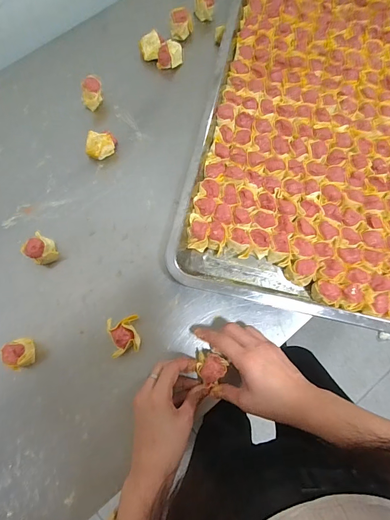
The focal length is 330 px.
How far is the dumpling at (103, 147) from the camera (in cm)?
49.4
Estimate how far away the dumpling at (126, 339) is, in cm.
42.1
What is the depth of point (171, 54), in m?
0.522
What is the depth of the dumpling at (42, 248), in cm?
44.8
